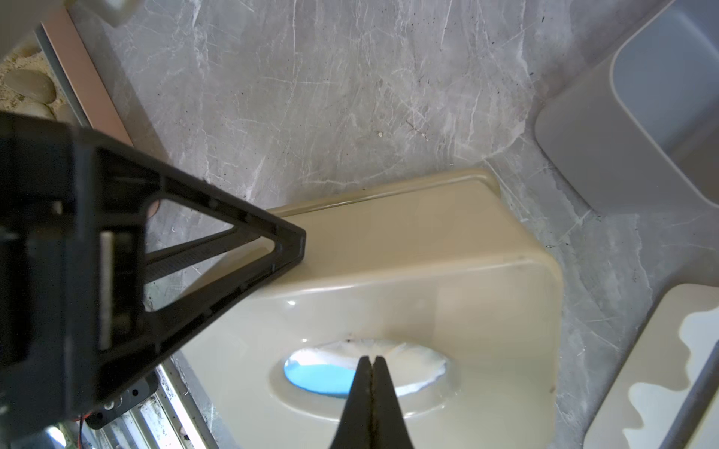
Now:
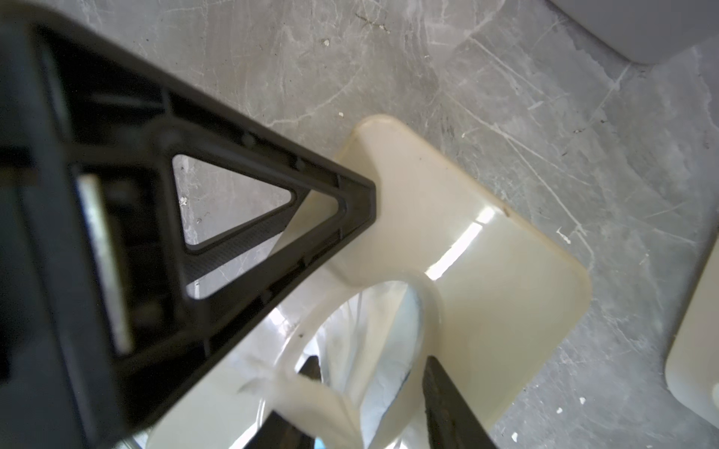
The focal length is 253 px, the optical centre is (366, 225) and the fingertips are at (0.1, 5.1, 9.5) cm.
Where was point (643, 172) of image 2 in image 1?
[589, 287]
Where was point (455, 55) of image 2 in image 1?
[472, 169]
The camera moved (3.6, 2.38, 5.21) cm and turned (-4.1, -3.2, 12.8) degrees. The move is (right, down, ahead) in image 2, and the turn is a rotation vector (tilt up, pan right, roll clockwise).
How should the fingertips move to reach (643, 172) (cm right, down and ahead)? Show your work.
In image 1: (589, 287)
Lens distortion: small, but non-square pixels can throw off triangulation
Depth by eye ≈ 17.5 cm
Right of the camera ≈ 19.2 cm
Down from the camera ≈ -3.4 cm
Offset = (right, down, depth) − fingertips = (19.2, -3.4, 17.5) − (0.1, 5.1, 9.5) = (19.1, -8.5, 8.0) cm
Between the fingers? no
